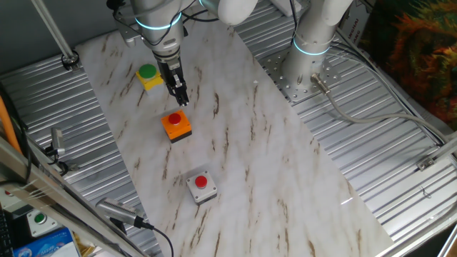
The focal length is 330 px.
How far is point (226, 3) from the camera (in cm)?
62.0
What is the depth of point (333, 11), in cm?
92.4
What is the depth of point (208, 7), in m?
0.659
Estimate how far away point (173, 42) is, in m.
0.746
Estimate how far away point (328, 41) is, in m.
1.058
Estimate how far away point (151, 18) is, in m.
0.669
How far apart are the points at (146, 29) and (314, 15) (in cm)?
51.6
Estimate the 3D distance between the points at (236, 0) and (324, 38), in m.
0.505
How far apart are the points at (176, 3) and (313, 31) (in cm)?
49.6
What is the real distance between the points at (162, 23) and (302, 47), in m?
0.554
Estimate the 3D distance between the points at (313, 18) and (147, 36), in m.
0.515
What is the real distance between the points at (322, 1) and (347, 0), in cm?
7.7
